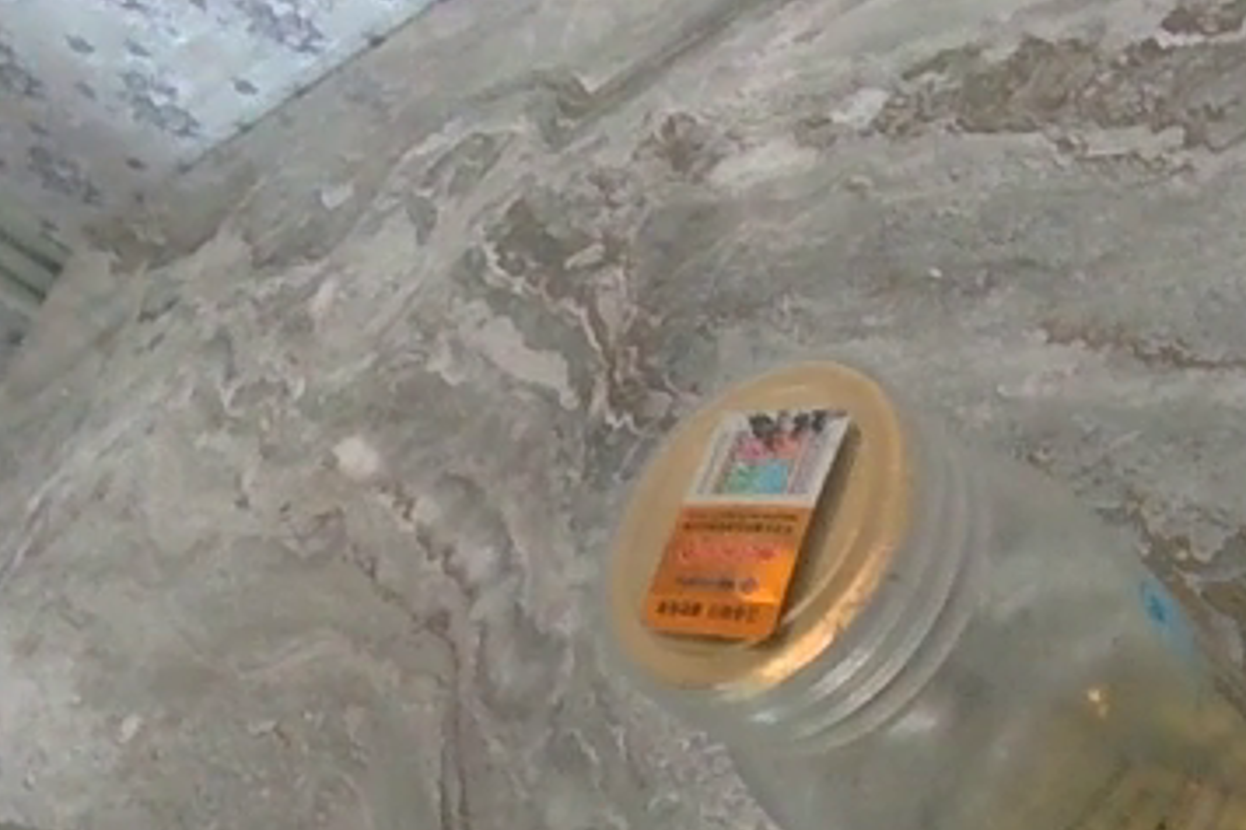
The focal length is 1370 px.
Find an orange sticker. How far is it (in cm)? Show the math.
Pixel: (747, 509)
Edge pixels: (704, 635), (782, 410)
Size in the image = √((782 - 704)² + (635 - 410)²) = 238 px
Real size ≈ 2.5 cm
Depth = focal length × real size / size in the image = 1370 × 2.5 / 238 = 14.4 cm
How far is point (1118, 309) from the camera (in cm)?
24.7
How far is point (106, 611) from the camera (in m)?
0.495
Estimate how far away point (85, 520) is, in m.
0.558
